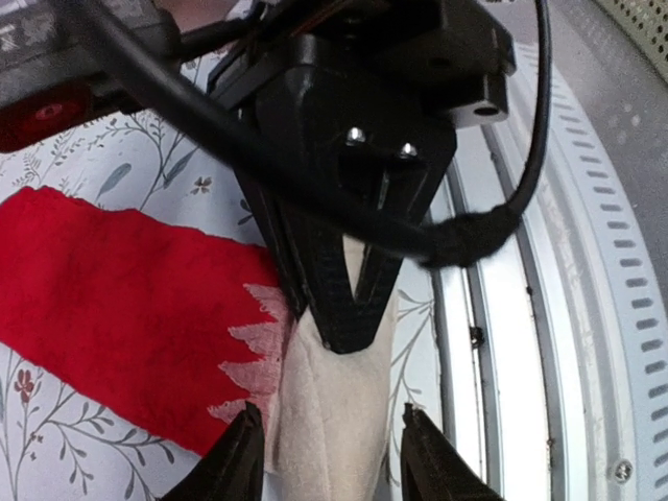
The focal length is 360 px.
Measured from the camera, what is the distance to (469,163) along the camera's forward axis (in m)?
0.164

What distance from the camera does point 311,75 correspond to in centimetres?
7.5

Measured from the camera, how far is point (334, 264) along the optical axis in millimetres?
95

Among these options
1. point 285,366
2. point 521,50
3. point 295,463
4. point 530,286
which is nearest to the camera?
point 295,463

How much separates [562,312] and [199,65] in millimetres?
253

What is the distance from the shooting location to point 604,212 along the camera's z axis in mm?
150

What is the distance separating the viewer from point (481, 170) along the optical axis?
16.3 centimetres

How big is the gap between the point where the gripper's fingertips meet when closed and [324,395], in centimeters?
1.1

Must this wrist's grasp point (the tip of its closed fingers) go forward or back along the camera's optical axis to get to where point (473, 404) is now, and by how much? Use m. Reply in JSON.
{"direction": "forward", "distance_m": 0.023}

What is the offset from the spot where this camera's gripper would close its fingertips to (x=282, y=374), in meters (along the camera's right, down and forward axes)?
(-0.016, -0.011, 0.014)

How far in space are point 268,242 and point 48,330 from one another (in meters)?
0.109

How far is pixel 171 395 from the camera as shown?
0.107 m

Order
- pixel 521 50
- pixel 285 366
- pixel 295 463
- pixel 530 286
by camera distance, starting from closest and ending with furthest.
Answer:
pixel 295 463
pixel 285 366
pixel 530 286
pixel 521 50

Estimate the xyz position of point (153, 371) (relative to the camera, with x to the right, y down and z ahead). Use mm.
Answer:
(-63, 45, 111)

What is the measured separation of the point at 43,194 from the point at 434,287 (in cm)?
20.3

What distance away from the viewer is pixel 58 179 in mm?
168

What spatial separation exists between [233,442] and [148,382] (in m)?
0.056

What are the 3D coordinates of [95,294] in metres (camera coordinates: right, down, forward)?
(-0.097, 0.020, 0.125)

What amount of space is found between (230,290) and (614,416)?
0.167 metres

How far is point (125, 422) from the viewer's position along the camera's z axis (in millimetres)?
112

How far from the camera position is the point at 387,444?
0.106 m

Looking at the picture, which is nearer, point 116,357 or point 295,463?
point 295,463

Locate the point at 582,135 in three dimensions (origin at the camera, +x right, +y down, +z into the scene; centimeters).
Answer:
(15.6, -6.8, 17.5)

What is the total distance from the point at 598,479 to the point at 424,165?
0.475ft

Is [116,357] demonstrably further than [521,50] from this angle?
No

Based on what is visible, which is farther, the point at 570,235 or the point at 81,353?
the point at 570,235

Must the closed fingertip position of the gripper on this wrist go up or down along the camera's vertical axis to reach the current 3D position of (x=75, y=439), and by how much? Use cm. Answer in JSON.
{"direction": "down", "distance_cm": 2.9}
